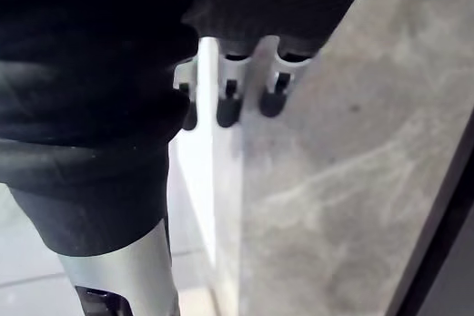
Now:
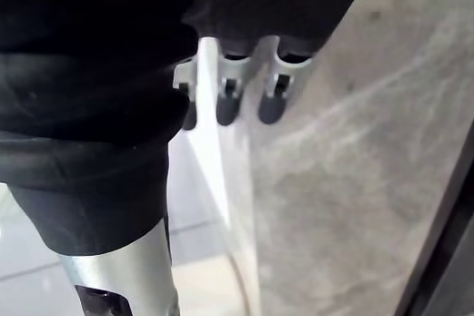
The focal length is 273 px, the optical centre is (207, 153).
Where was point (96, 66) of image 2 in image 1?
on the gripper
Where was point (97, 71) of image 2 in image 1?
on the gripper
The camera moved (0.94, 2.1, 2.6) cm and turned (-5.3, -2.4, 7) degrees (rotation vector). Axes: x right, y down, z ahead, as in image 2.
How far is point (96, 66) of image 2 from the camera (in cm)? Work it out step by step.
Same point in image 1: it moves with the camera, so can't triangulate
Depth by eye ~ 4.7 cm
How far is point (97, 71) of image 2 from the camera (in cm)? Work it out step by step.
Same point in image 1: it moves with the camera, so can't triangulate
Depth by eye ~ 4.7 cm
